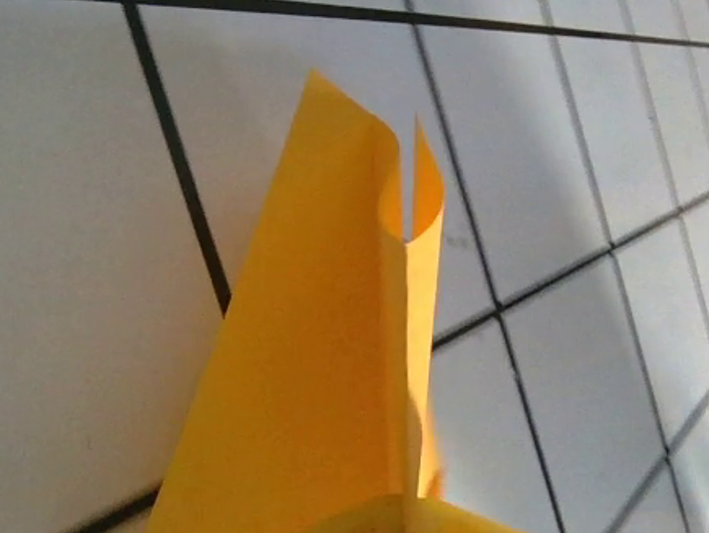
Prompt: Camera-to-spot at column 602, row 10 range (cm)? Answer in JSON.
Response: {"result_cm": 32.9}

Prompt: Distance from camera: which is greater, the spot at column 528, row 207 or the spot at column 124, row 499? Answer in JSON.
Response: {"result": "spot at column 528, row 207"}

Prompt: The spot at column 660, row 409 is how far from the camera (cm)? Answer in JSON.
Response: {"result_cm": 29.2}

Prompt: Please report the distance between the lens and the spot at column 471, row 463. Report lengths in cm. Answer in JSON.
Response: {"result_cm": 19.0}

